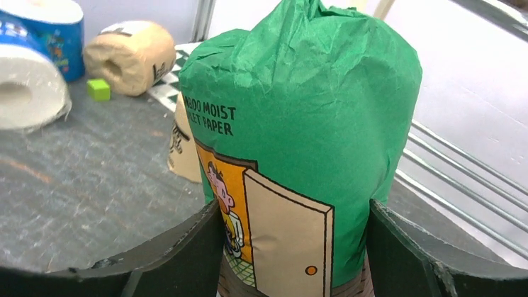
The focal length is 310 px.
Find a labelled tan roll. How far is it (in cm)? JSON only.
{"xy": [130, 52], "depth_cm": 48.2}
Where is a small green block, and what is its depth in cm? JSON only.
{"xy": [98, 88], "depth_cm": 48.8}
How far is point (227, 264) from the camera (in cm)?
13.1
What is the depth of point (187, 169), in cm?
44.2
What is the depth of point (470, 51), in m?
0.579
